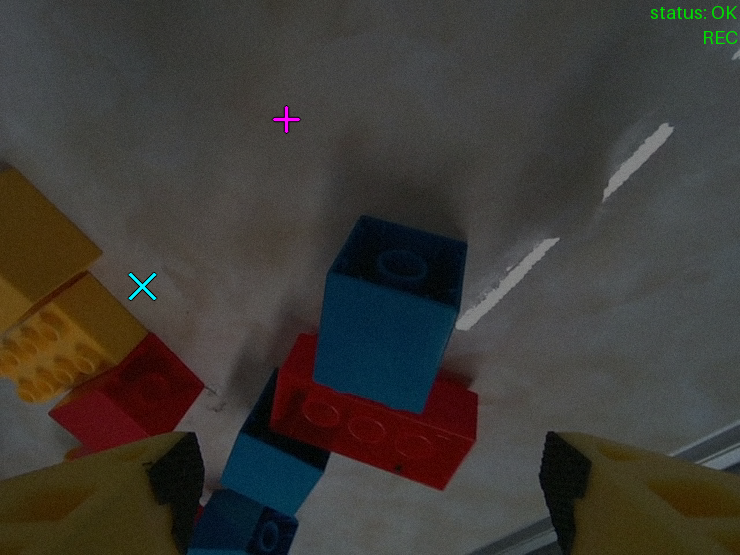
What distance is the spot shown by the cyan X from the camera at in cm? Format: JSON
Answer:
{"value_cm": 16.7}
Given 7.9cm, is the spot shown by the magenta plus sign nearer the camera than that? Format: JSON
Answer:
{"value": false}
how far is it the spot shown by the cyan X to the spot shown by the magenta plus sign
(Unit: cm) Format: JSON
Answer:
{"value_cm": 9.0}
